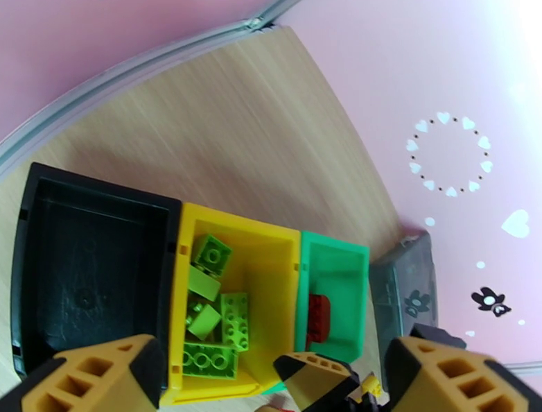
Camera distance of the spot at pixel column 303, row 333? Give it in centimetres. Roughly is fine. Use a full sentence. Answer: Along the camera's viewing axis, the spot at pixel column 303, row 333 is 26 centimetres out.
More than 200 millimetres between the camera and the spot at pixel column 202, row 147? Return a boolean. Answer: True
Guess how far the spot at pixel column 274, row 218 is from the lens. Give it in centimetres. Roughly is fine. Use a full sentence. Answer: From the viewpoint of this photo, the spot at pixel column 274, row 218 is 36 centimetres away.
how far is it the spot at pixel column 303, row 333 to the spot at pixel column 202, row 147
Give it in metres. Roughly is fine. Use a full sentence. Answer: The direct distance between the spot at pixel column 303, row 333 and the spot at pixel column 202, row 147 works out to 0.22 metres.
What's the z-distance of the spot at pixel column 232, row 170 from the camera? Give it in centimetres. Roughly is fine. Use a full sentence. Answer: Measured from the camera, the spot at pixel column 232, row 170 is 34 centimetres away.
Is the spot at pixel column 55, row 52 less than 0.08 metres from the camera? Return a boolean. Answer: False
